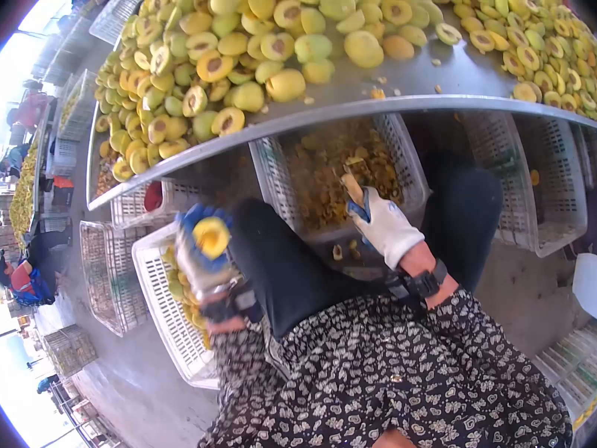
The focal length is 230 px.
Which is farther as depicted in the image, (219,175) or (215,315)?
(219,175)

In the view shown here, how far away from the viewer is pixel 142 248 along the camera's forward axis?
65.1cm

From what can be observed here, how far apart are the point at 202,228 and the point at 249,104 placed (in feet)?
0.748

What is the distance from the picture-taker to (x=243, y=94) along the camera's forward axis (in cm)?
35.2

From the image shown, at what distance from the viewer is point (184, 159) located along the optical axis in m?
0.372

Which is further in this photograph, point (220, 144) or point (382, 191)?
point (382, 191)

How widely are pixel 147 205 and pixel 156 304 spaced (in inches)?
12.97

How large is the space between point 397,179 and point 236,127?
477 mm

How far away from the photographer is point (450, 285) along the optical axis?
0.268m

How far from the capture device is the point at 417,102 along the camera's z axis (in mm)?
268

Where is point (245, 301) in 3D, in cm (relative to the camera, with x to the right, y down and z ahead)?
(-8.2, 11.9, 33.3)

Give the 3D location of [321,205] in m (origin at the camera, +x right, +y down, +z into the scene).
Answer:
(0.070, -0.057, 0.706)

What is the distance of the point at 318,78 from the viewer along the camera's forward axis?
34.4 centimetres

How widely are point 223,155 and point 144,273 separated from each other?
0.511 metres

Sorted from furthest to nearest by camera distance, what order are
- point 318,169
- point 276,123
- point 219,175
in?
point 219,175 > point 318,169 > point 276,123

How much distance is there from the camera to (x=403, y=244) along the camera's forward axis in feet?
0.951

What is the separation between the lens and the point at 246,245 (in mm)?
413

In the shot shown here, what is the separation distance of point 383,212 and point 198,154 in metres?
0.320

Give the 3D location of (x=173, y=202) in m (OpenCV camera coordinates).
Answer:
(-0.395, -0.070, 0.646)

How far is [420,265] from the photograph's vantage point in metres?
0.277

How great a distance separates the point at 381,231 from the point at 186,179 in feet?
2.197

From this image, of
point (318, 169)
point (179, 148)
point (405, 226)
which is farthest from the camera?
point (318, 169)
